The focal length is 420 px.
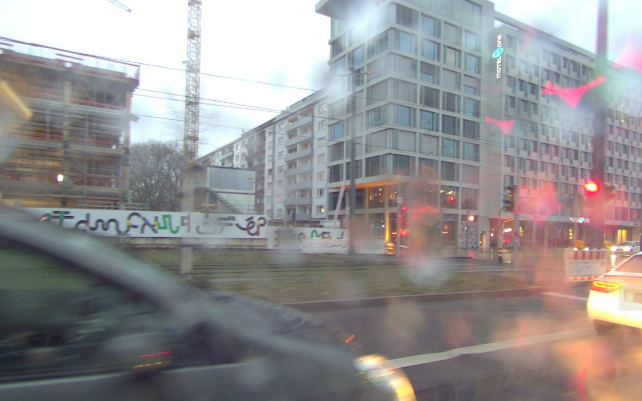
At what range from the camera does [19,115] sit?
41500mm

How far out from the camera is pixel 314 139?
255 ft

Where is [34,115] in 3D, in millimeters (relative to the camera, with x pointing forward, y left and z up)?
(42221, 29483, 8375)

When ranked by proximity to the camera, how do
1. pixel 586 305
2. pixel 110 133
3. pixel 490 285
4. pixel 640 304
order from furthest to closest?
pixel 110 133 → pixel 490 285 → pixel 586 305 → pixel 640 304

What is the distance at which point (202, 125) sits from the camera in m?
9.98

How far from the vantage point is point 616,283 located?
5516mm

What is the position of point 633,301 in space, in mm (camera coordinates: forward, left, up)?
(5322, -3797, -1199)

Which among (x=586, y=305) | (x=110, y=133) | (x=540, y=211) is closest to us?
(x=586, y=305)

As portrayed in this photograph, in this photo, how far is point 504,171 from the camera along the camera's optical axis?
63.5m

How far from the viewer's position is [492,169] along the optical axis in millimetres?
63513

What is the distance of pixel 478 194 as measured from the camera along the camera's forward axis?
63.2 metres

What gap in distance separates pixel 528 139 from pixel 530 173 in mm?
4880

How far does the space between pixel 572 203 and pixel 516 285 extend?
6.69 metres

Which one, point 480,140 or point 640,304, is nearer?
point 640,304

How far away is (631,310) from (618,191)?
304 ft

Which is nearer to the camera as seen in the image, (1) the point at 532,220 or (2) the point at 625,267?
(2) the point at 625,267

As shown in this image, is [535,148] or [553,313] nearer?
[553,313]

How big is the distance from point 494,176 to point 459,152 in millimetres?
6851

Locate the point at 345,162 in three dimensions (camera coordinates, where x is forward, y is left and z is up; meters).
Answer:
(61.75, -3.42, 5.27)

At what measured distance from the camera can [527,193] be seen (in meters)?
67.2

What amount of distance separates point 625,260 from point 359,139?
5435 cm

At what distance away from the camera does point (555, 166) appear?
70.7 meters

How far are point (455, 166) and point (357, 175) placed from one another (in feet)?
46.2
